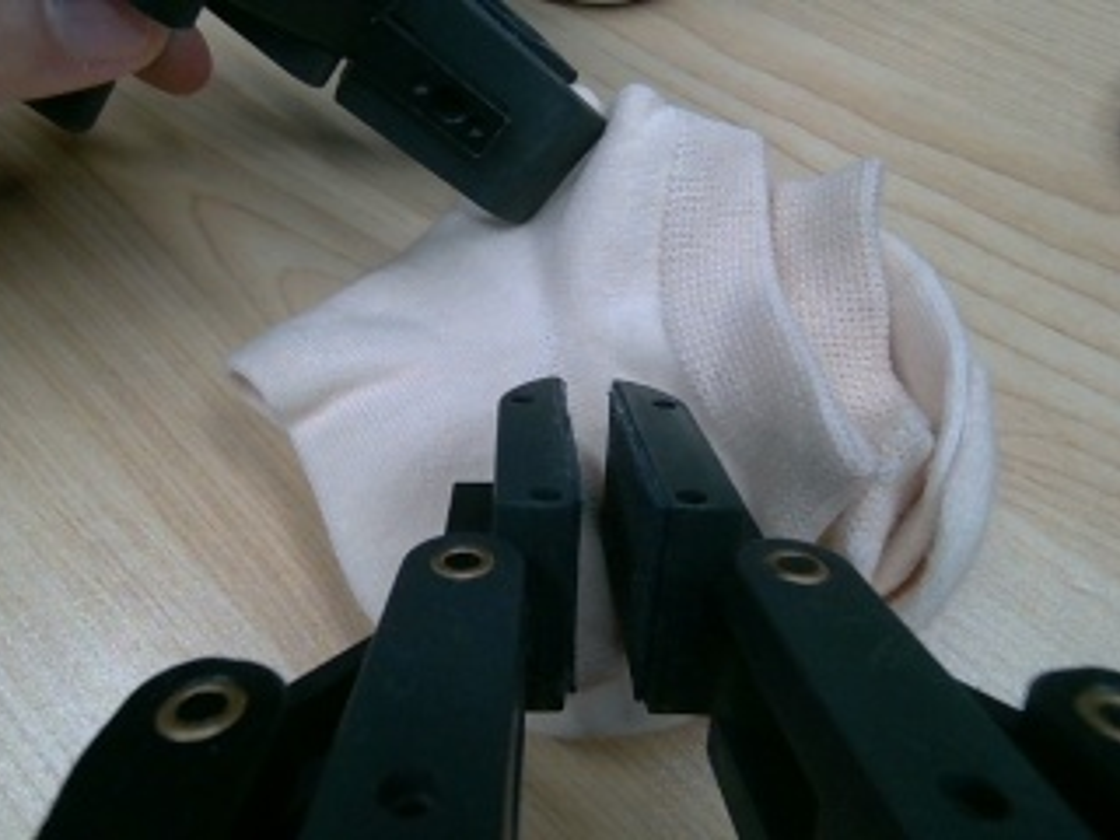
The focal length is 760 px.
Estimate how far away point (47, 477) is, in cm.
12.6
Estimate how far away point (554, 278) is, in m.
0.11
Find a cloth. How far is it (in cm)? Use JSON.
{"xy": [708, 281], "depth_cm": 10.2}
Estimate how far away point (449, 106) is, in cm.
11.5
